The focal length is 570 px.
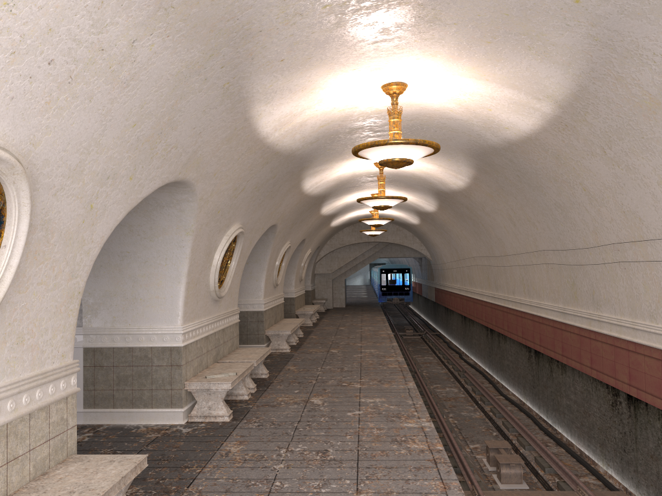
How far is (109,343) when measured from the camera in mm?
7324

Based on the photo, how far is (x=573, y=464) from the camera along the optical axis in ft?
27.7

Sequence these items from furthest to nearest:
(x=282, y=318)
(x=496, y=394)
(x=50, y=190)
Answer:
(x=282, y=318) → (x=496, y=394) → (x=50, y=190)

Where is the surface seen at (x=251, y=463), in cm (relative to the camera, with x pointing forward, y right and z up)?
(571, -79, -215)

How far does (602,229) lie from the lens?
7.20 m

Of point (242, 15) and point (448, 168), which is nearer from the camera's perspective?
point (242, 15)

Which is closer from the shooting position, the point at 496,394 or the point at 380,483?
the point at 380,483

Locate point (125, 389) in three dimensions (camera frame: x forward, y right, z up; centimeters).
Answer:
(729, -262, -181)

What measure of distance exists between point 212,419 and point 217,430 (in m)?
0.43

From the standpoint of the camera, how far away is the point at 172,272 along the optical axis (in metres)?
7.25

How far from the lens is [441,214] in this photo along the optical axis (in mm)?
16115

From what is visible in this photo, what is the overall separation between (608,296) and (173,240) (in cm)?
569

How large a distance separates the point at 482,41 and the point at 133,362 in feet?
18.2

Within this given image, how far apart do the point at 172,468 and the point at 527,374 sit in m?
8.48

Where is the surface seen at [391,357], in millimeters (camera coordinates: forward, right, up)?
(12243, 1291, -2340)

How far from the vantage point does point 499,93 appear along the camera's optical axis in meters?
6.25

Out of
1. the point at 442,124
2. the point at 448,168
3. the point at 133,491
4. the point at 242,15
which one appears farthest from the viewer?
the point at 448,168

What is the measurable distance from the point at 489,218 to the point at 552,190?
4.15 metres

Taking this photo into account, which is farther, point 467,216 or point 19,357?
point 467,216

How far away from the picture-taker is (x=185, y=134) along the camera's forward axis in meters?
5.09

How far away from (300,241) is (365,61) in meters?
11.7

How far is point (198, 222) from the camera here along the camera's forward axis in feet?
22.9

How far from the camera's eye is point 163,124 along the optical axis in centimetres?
460
